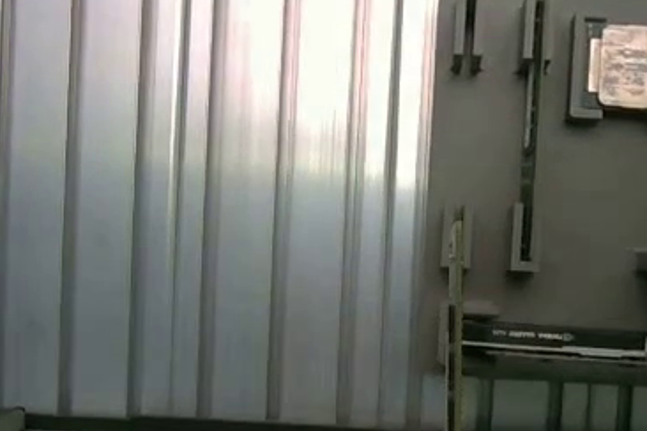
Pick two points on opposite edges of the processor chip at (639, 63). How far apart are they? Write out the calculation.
Real size ≈ 4.3 cm
Edge pixels: (637, 109), (641, 27)
Size in the image = sqrt((641 - 637)^2 + (109 - 27)^2) = 82 px
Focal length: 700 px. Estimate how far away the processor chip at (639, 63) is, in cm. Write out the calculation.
Depth = focal length * real size / size in the image = 700 * 4.3 / 82 = 36.7 cm
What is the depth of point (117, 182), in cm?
38.9
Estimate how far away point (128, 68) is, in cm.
38.8
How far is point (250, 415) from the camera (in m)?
0.389
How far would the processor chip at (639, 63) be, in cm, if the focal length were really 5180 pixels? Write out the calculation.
Depth = focal length * real size / size in the image = 5180 * 4.3 / 82 = 271.6 cm
